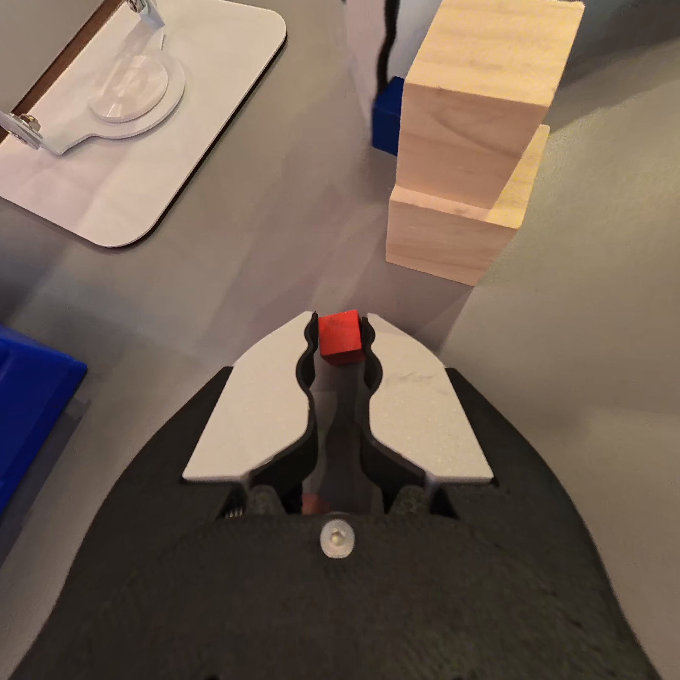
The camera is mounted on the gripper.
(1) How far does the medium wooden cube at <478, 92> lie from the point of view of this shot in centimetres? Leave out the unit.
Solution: 7.6
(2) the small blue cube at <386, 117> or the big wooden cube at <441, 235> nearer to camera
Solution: big wooden cube
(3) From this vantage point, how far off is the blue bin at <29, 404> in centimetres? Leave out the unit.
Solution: 13.1
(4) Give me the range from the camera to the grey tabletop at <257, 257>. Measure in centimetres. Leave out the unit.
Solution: 17.6
